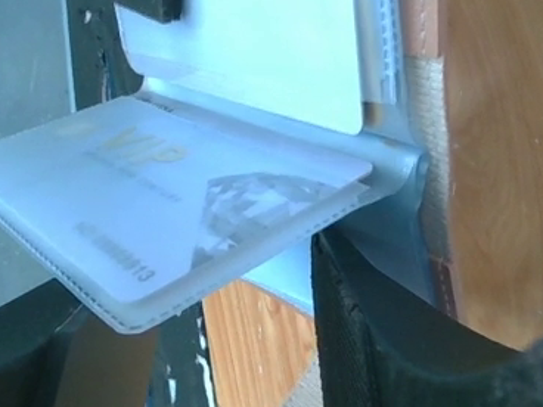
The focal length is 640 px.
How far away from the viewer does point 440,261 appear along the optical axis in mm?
121

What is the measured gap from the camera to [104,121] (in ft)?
0.499

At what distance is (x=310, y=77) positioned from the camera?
11.6 cm

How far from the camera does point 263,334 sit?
0.288 metres

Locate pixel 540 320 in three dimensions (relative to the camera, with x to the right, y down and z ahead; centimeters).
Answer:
(7.8, 3.4, 18.9)

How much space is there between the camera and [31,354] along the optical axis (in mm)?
69

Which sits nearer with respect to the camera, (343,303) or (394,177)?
(343,303)

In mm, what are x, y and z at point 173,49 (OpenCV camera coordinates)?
(-23, -37, 148)

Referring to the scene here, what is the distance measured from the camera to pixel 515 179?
0.193 meters

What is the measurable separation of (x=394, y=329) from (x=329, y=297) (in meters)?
0.023

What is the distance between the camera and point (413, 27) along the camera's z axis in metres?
0.100

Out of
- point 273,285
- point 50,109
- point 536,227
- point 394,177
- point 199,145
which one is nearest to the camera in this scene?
point 394,177

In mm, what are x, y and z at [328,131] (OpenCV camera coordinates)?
(11, -14, 126)

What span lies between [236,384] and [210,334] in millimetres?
30

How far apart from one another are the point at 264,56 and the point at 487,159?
0.105 meters

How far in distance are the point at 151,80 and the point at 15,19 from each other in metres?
0.477

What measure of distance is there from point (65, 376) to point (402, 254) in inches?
2.70

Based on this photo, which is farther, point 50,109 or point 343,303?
point 50,109

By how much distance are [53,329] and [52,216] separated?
0.131 feet

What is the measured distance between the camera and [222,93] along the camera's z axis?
0.460ft

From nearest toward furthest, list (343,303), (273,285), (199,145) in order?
(343,303)
(199,145)
(273,285)

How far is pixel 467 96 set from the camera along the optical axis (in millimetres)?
206

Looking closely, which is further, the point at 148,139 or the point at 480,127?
the point at 480,127
